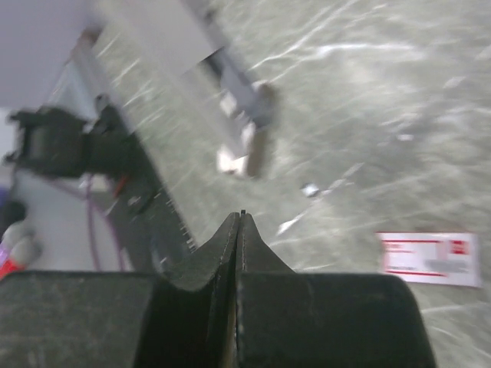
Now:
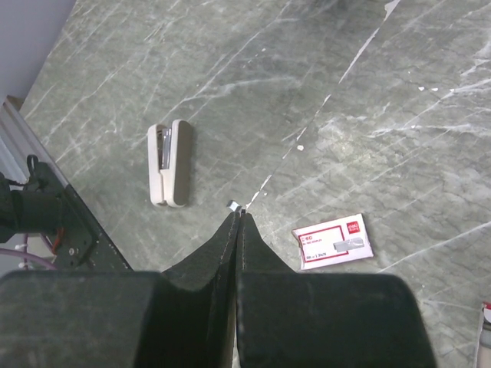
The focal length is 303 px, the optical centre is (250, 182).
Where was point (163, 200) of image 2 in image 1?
[230, 167]
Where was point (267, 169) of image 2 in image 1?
[356, 154]
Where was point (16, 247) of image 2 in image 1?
[80, 185]
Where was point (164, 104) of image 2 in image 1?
[245, 60]
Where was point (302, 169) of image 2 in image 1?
[402, 163]
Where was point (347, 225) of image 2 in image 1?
[451, 242]
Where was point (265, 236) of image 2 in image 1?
[339, 231]
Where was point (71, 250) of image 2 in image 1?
[132, 199]
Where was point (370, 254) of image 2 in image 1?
[474, 284]
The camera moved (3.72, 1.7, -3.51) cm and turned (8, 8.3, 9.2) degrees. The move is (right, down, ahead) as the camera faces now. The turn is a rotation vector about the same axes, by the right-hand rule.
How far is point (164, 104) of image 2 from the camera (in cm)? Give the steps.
Same point in image 1: (245, 60)
Lens distortion: small
Without the rotation = (245, 60) rotated by (-8, -8.3, -9.2) degrees = (186, 111)
Shift in x = 186 − 164 = 22 px
Pixels from centre = 186 − 250 = -64 px
Depth = (focal length × move right − pixels from centre × move ahead) ÷ shift = (303 × 3.72 − (-64) × (-3.51)) ÷ 22 = (1127.16 − 224.64) ÷ 22 = 902.52 ÷ 22 = 41.0 cm
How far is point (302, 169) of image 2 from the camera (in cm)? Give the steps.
Same point in image 1: (402, 163)
Lens distortion: small
Without the rotation = (402, 163) rotated by (-8, -8.3, -9.2) degrees = (349, 186)
Shift in x = 349 − 302 = 47 px
Pixels from centre = 349 − 250 = 99 px
Depth = (focal length × move right − pixels from centre × move ahead) ÷ shift = (303 × 3.72 − 99 × (-3.51)) ÷ 47 = (1127.16 − (-347.49)) ÷ 47 = 1474.65 ÷ 47 = 31.4 cm
